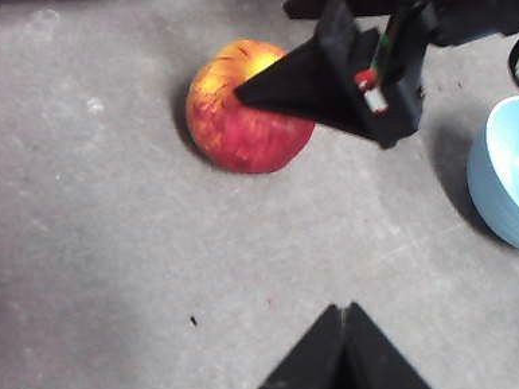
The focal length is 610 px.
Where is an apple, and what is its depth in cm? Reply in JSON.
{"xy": [246, 139], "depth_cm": 33.4}
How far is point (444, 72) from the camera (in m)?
0.522
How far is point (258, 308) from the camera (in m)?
0.337
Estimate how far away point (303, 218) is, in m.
0.380
